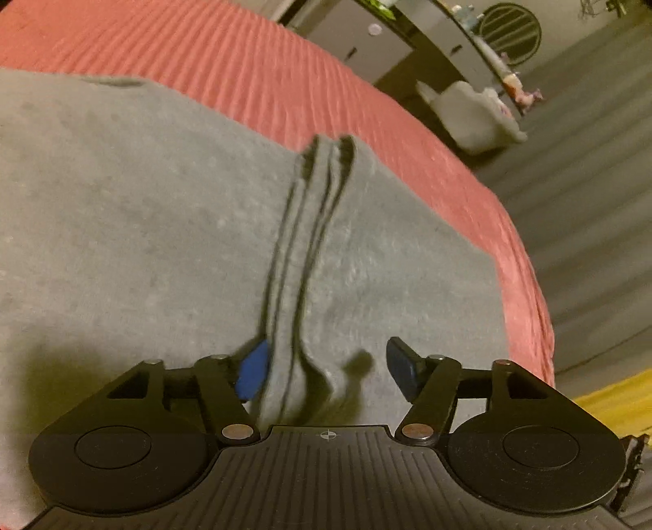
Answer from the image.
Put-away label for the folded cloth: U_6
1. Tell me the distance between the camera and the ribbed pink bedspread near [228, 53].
Roughly 21.5 cm
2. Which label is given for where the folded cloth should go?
U_6
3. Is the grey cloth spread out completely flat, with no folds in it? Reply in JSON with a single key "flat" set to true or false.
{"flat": false}
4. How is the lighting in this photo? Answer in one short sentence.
The room is lit fairly dimly, with soft shadows on the cloth.
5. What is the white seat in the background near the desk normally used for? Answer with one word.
Sitting
